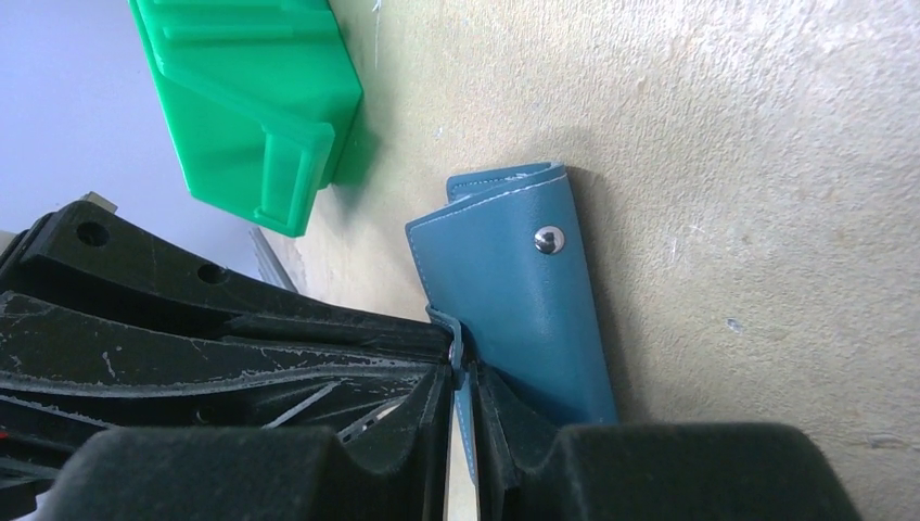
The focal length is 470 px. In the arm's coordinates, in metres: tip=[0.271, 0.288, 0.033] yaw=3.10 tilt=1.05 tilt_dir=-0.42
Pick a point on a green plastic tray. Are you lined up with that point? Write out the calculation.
Green plastic tray: pixel (247, 56)
Going straight down, the gripper lands at: (522, 328)
Error right in the image ≈ -0.128 m
Error up in the image ≈ 0.079 m
Image right, in the arm's axes = (cos(yaw), sin(yaw)) = (cos(3.10), sin(3.10)) = (-0.999, 0.042)
Image up, in the arm's axes = (-sin(yaw), cos(yaw)) = (-0.042, -0.999)
Move = error right × image right + error up × image up = -0.128 × (-0.999, 0.042) + 0.079 × (-0.042, -0.999) = (0.125, -0.084) m
New position = tip + move = (0.271, 0.288) + (0.125, -0.084) = (0.396, 0.204) m
Length of the move = √(0.125² + (-0.084)²) = 0.151 m
Lined up (within 0.02 m)? 0.151 ≥ 0.02, so no
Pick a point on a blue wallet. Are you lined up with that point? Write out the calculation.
Blue wallet: pixel (496, 246)
Going straight down, the gripper lands at: (522, 328)
Error right in the image ≈ 0.012 m (measured in the arm's xy plane; from this camera angle, the point appears left of the landing spot)
Error up in the image ≈ 0.040 m
Image right, in the arm's axes = (cos(yaw), sin(yaw)) = (cos(3.10), sin(3.10)) = (-0.999, 0.042)
Image up, in the arm's axes = (-sin(yaw), cos(yaw)) = (-0.042, -0.999)
Move = error right × image right + error up × image up = 0.012 × (-0.999, 0.042) + 0.040 × (-0.042, -0.999) = (-0.014, -0.039) m
New position = tip + move = (0.271, 0.288) + (-0.014, -0.039) = (0.257, 0.249) m
Length of the move = √((-0.014)² + (-0.039)²) = 0.041 m
Lined up (within 0.02 m)? 0.041 ≥ 0.02, so no
